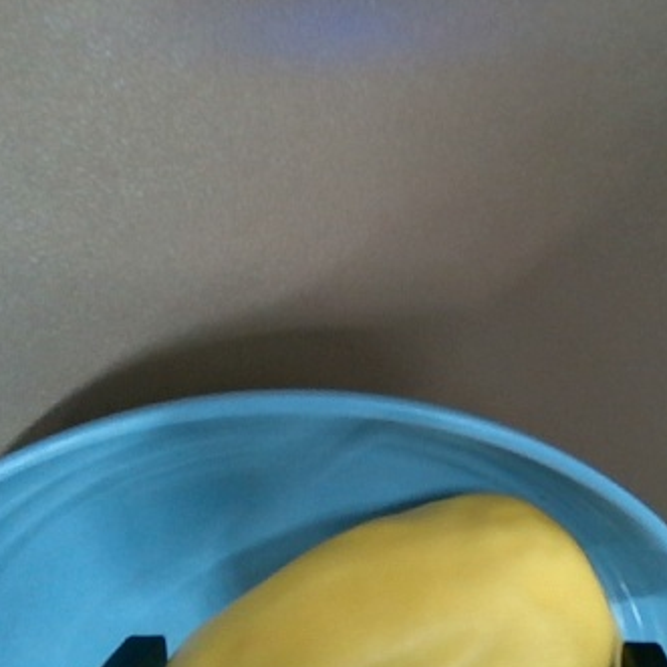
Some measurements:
- If one sentence says the plate at x=105, y=532 is not left of centre and another says the plate at x=105, y=532 is not right of centre, which sentence is wrong, the second or the first?
- The first.
- With 12 o'clock as straight ahead, which is closer to the direction of the plate at x=105, y=532 for a viewer in front of the camera looking back at it: 3 o'clock or 9 o'clock?
- 3 o'clock.
